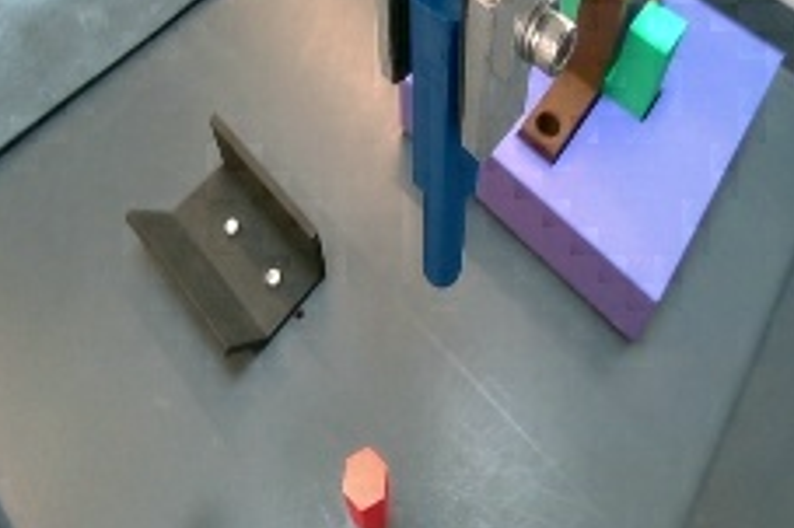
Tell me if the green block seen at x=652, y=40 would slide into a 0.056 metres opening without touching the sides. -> yes
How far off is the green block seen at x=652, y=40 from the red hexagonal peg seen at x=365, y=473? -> About 0.291 metres, straight-line.
